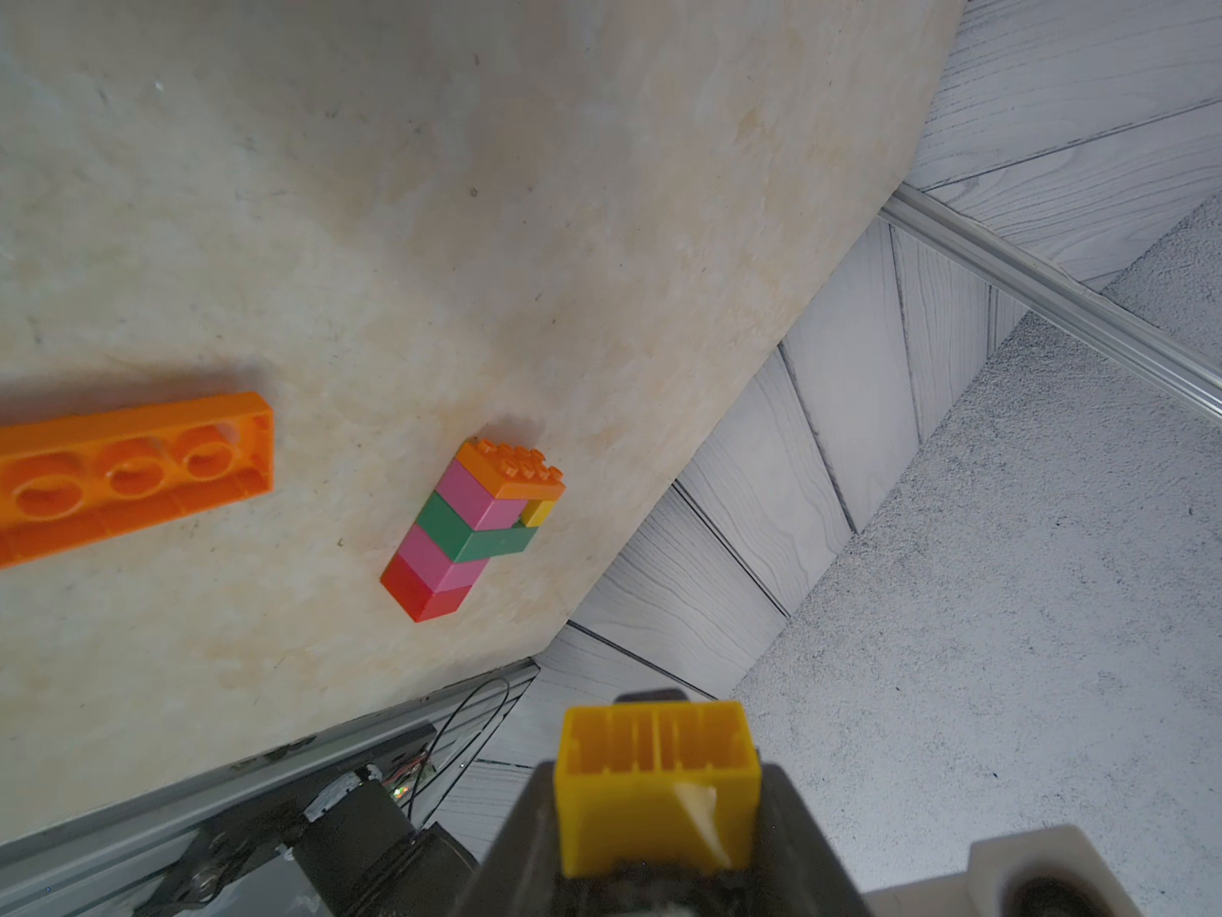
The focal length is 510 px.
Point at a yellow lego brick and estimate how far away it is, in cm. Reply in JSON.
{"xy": [659, 766], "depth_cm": 8.5}
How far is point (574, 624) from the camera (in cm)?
69.2
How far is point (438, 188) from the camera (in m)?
0.165
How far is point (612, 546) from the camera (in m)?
0.645
